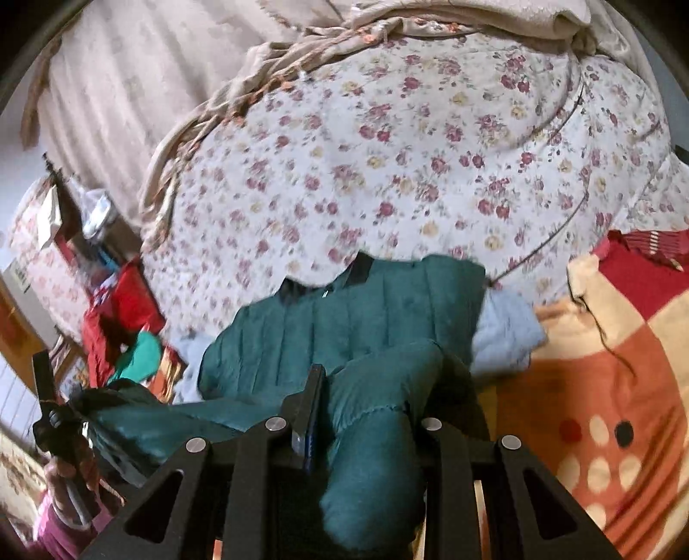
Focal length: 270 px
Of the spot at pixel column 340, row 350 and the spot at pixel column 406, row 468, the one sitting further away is the spot at pixel column 340, row 350.
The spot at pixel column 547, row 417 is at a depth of 21.1 centimeters.
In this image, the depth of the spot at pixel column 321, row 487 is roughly 7.5 centimeters.
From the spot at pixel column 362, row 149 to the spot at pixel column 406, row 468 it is 44.0 centimeters.
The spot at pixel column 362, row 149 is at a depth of 38.5 centimeters.
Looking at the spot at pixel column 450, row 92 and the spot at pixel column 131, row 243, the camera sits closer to the spot at pixel column 450, row 92.
